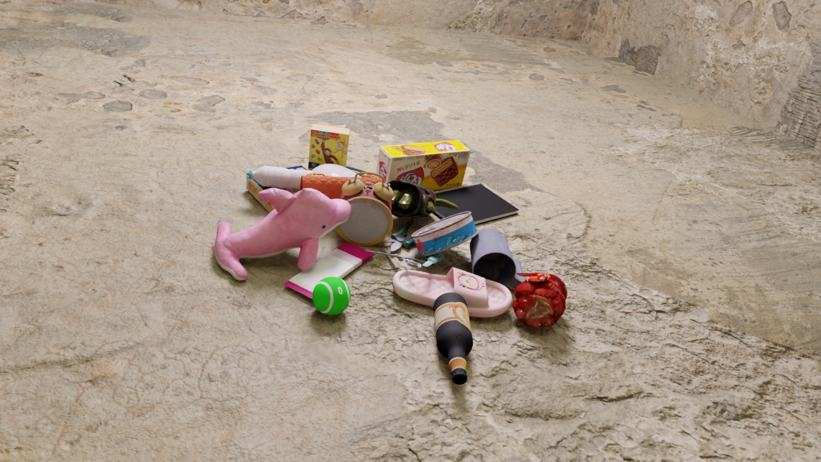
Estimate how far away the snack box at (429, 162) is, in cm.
145.2
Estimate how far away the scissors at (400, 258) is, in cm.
112.5
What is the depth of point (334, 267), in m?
1.10
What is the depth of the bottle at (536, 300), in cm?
106.6
